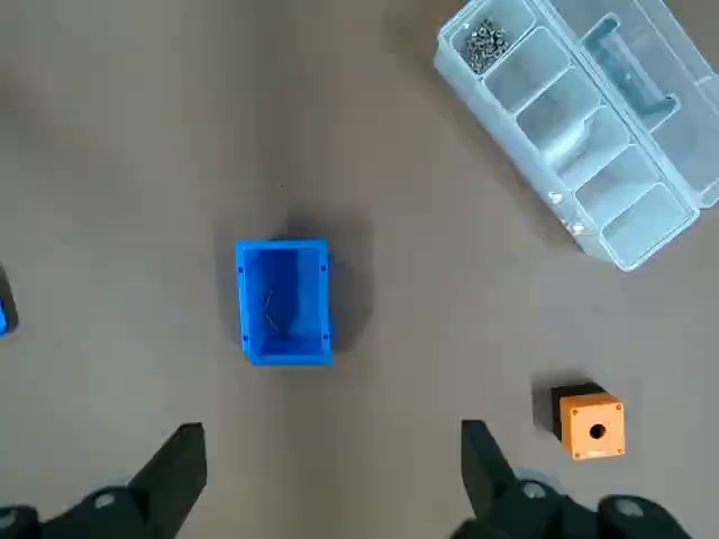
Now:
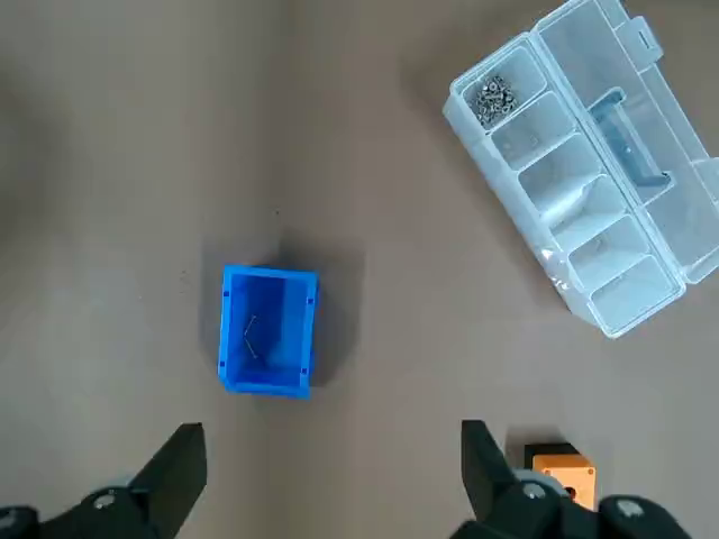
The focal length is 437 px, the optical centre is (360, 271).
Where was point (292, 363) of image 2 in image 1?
[313, 330]
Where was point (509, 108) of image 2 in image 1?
[501, 51]
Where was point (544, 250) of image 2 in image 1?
[550, 192]
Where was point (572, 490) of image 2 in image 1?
[601, 427]
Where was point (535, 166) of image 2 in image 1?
[532, 107]
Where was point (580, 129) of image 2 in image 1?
[575, 62]
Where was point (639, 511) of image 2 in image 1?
on the gripper
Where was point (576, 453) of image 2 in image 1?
[603, 391]
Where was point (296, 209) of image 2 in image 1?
[298, 180]
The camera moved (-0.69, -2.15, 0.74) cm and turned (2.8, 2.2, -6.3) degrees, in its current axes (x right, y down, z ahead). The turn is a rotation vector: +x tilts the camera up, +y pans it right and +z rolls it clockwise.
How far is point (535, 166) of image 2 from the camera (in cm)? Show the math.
Match in image 1: (532, 107)
Lens distortion: small
Without the rotation = (532, 107) rotated by (-2.8, -2.2, 6.3) degrees = (526, 151)
Parallax in y = 151 - 166 = -15 px
Pixels from centre = 151 - 271 = -120 px
Depth = (focal length * move down - pixels from centre * move ahead) / parallax = (437 * (-2.15) - (-120) * 0.74) / (-15) = (-939.55 - (-88.8)) / (-15) = -850.75 / (-15) = 56.7 cm
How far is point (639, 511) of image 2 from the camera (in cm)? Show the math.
Match in image 1: it moves with the camera, so can't triangulate
Estimated depth ~ 8.7 cm
